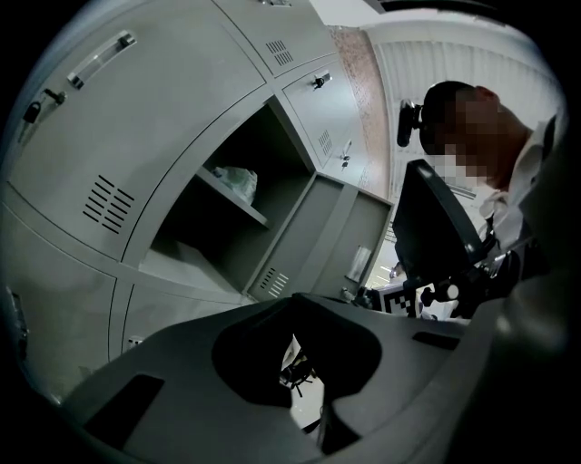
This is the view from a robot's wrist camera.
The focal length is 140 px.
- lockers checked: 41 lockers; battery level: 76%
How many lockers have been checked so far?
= 41 lockers
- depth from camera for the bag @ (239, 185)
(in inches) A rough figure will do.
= 13
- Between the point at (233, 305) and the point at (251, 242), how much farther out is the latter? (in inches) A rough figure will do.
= 4
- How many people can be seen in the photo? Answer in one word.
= One
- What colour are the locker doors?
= The locker doors are grey.
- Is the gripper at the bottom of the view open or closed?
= The gripper is open.
